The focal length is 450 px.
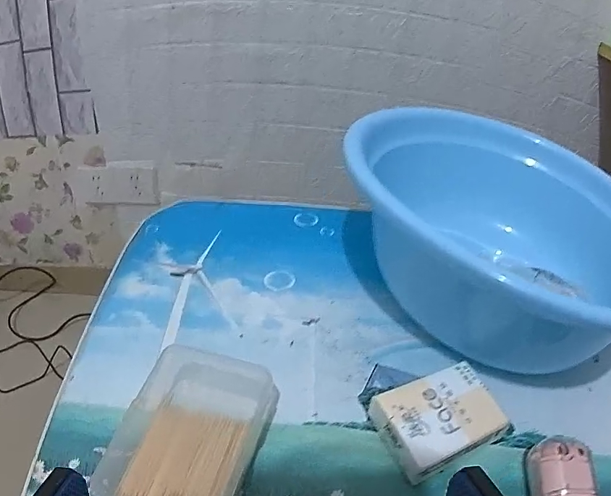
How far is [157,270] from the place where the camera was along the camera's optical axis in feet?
1.02

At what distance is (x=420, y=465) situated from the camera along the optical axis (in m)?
0.18

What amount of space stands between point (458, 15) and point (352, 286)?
22.16 inches

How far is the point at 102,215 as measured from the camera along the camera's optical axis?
2.933ft

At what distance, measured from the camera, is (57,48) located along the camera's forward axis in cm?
66.0

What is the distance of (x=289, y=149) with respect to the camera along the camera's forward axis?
0.80m

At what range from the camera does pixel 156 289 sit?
0.29 m

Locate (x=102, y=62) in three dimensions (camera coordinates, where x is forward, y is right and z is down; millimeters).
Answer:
(686, -342, -347)

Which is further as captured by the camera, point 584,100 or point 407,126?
point 584,100

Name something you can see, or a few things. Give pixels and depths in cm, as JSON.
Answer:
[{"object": "yellow-white carton", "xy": [439, 426], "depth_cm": 20.0}, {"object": "pink case", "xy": [562, 478], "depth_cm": 17.3}, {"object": "blue basin", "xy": [508, 237], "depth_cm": 37.1}]

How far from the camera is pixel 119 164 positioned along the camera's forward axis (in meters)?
0.81

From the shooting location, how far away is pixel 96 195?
0.86 metres

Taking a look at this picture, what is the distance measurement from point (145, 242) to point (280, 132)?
1.611 ft

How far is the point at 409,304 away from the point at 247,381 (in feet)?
0.36

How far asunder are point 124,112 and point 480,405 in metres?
0.76

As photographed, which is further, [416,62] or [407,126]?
[416,62]

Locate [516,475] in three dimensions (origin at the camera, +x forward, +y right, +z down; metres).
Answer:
(0.201, 0.119, 0.116)

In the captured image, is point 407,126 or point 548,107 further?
point 548,107
